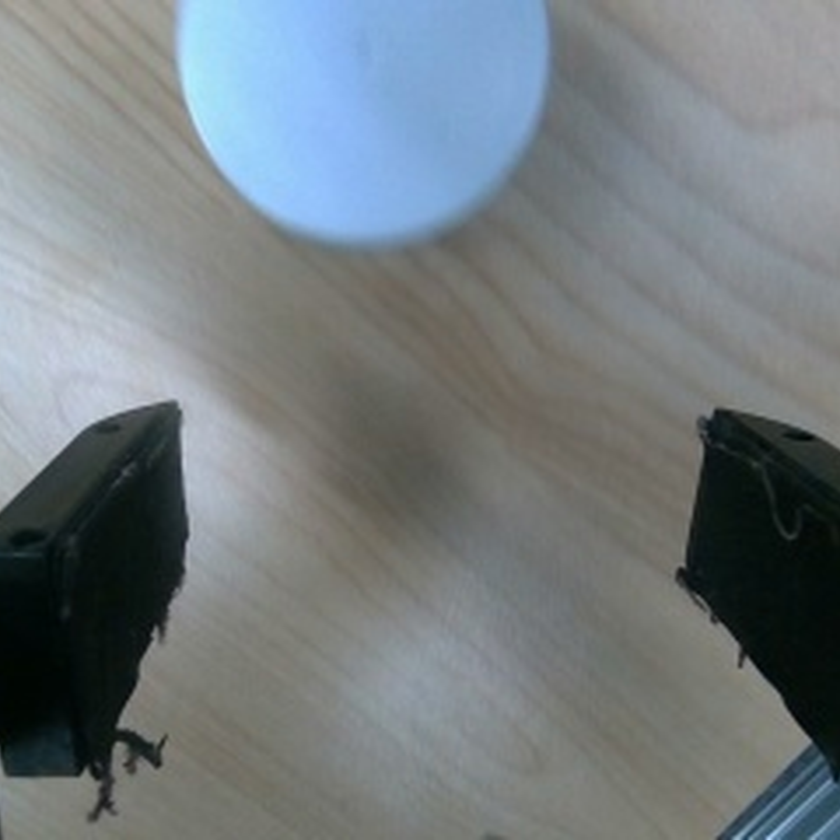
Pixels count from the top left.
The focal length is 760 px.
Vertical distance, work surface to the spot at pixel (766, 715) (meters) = 0.000
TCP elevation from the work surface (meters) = 0.031
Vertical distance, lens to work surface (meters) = 0.139
